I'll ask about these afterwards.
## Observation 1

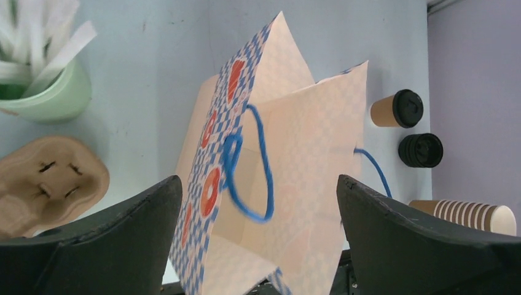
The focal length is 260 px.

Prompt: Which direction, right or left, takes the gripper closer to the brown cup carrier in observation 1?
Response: left

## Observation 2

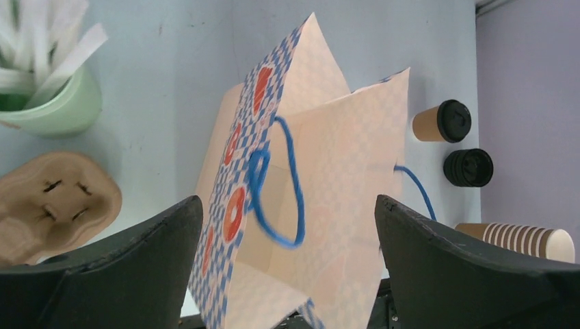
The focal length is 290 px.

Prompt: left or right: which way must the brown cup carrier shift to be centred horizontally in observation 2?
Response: right

